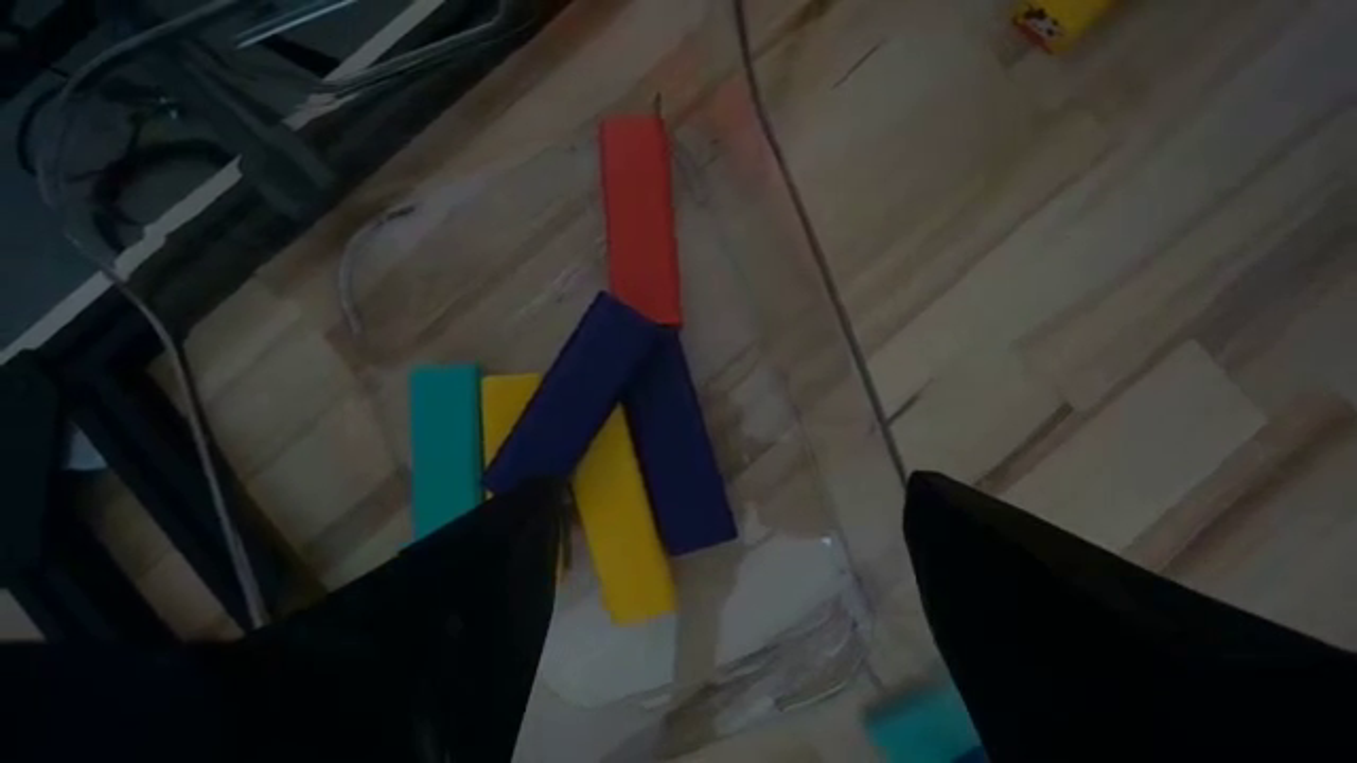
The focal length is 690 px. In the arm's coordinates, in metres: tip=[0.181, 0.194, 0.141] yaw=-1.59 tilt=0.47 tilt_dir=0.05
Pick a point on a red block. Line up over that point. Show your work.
Red block: pixel (639, 176)
Going straight down, the gripper lands at: (727, 488)
Offset right in the picture ~ -0.030 m
Offset up in the picture ~ 0.108 m
Picture right, in the arm's axes = (cos(yaw), sin(yaw)) = (cos(-1.59), sin(-1.59)) = (-0.019, -1.000)
Picture up, in the arm's axes = (-sin(yaw), cos(yaw)) = (1.000, -0.019)
Move = offset right * picture right + offset up * picture up = -0.030 * (-0.019, -1.000) + 0.108 * (1.000, -0.019) = (0.109, 0.028) m
Target = tip + move = (0.181, 0.194) + (0.109, 0.028) = (0.290, 0.222) m
Length of the move = sqrt(0.109**2 + 0.028**2) = 0.113 m
Lined up before moving (within 0.02 m)? 0.113 >= 0.02, so no
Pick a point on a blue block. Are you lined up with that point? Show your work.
Blue block: pixel (573, 403)
Going straight down, the gripper lands at: (727, 488)
Offset right in the picture ~ -0.051 m
Offset up in the picture ~ 0.027 m
Picture right, in the arm's axes = (cos(yaw), sin(yaw)) = (cos(-1.59), sin(-1.59)) = (-0.019, -1.000)
Picture up, in the arm's axes = (-sin(yaw), cos(yaw)) = (1.000, -0.019)
Move = offset right * picture right + offset up * picture up = -0.051 * (-0.019, -1.000) + 0.027 * (1.000, -0.019) = (0.028, 0.050) m
Target = tip + move = (0.181, 0.194) + (0.028, 0.050) = (0.209, 0.244) m
Length of the move = sqrt(0.028**2 + 0.050**2) = 0.057 m
Lined up (within 0.02 m)? 0.057 >= 0.02, so no
